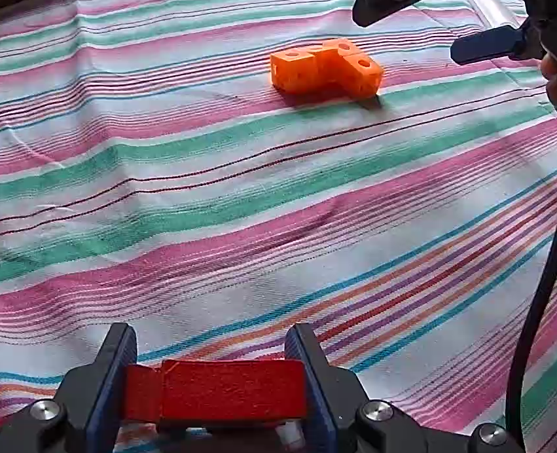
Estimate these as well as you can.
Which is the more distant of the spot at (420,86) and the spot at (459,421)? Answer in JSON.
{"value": "spot at (420,86)"}
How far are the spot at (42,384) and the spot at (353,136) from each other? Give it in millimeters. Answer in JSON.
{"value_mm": 187}
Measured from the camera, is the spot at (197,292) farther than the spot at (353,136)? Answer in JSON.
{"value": false}
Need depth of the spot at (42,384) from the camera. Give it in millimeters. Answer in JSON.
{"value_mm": 109}
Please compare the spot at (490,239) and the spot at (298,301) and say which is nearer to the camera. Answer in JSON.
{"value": "spot at (298,301)"}
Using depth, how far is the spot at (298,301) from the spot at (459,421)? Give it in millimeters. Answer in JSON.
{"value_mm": 77}
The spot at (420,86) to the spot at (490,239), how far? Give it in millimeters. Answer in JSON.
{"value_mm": 132}
